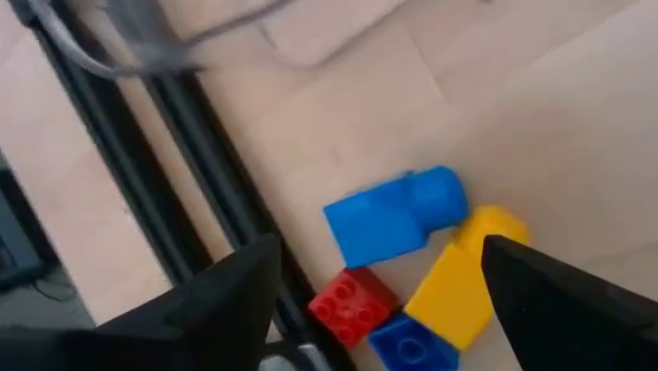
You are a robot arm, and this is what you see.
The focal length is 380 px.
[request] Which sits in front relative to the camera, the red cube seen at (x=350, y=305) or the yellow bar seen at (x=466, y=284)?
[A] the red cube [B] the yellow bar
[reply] B
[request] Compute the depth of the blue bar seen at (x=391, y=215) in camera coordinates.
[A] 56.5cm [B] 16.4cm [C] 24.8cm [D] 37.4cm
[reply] B
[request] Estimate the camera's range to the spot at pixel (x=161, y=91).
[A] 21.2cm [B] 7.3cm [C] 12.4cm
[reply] A
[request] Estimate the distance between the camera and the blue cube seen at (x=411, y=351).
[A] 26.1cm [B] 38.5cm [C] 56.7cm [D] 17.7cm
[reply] D
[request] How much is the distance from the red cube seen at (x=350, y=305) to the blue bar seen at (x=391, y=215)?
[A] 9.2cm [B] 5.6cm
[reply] B
